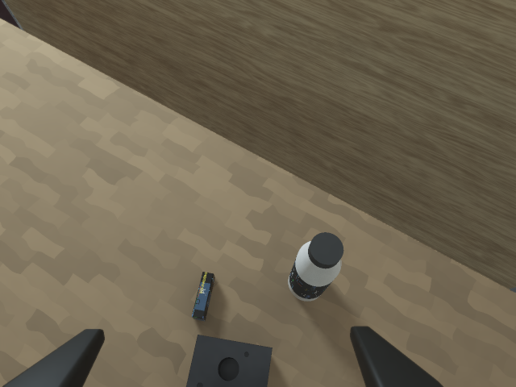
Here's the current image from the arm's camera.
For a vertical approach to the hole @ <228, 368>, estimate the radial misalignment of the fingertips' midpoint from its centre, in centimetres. about 1.5 cm
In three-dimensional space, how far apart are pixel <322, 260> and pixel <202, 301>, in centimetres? about 16.3 cm
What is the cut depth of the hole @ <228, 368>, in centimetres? about 2.8 cm
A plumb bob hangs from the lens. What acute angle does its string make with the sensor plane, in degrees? about 64°
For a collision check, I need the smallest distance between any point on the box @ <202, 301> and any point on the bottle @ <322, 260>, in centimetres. about 8.9 cm
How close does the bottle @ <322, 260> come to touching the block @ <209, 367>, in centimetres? about 6.8 cm
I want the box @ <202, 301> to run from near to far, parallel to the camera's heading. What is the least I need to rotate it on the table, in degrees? about 8°
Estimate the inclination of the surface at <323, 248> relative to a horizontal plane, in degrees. about 0°
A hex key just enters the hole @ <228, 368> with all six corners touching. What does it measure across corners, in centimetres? about 2.0 cm
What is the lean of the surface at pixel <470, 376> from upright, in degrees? about 90°
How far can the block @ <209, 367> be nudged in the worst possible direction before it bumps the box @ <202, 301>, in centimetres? about 2.1 cm
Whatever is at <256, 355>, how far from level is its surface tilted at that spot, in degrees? about 0°
